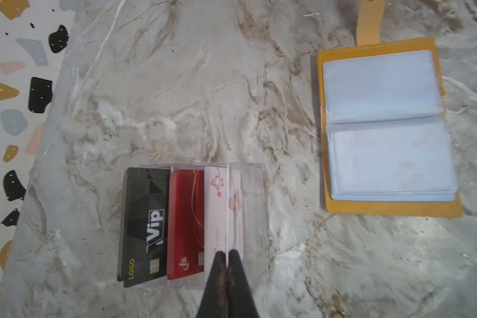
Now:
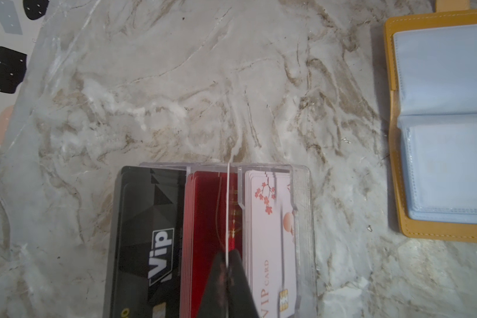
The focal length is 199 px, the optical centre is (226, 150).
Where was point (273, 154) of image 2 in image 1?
[239, 155]
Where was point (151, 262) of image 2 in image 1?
[148, 231]
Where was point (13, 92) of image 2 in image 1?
[43, 111]
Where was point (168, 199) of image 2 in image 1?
[159, 189]
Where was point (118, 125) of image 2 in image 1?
[125, 136]
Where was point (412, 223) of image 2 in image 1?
[333, 202]
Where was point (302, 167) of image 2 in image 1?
[259, 164]
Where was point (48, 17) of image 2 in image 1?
[68, 51]
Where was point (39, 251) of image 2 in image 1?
[69, 235]
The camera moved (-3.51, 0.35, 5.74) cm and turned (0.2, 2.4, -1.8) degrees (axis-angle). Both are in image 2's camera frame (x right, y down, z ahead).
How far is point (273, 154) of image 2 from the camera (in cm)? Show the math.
Same point in image 1: (239, 155)
Lens distortion: small
With the camera's turn undone = (239, 155) rotated by (-0.2, -2.4, 1.8) degrees = (230, 156)
Disparity in x = 230 - 273 = -43 px
Pixels from centre = 230 - 226 = 4 px
Depth = (focal length * move right - pixels from centre * move ahead) / disparity = (199 * (-3.51) - 4 * 5.74) / (-43) = (-698.49 - 22.96) / (-43) = -721.45 / (-43) = 16.8 cm
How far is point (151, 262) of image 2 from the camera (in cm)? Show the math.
Same point in image 1: (148, 231)
Lens distortion: small, but non-square pixels can throw off triangulation
Depth by eye: about 12.2 cm
